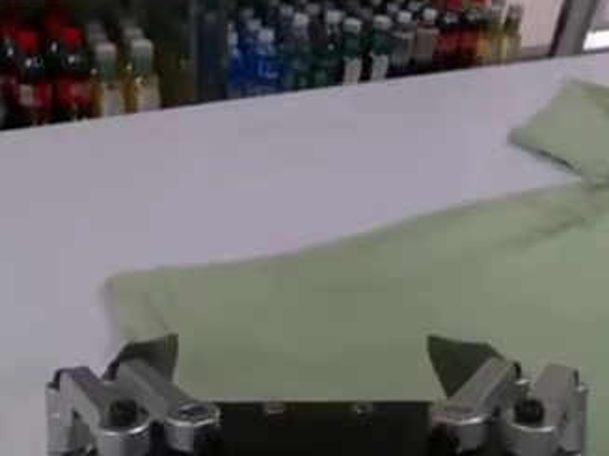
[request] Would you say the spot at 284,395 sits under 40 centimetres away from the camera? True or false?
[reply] true
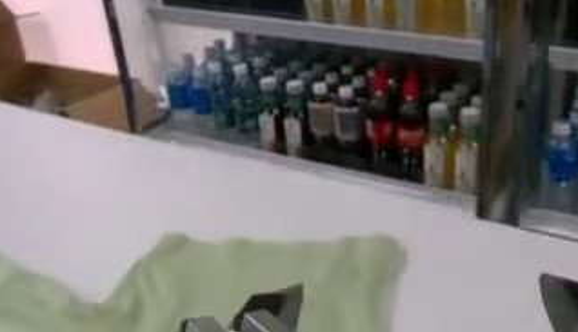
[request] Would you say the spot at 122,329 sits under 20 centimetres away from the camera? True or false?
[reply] false
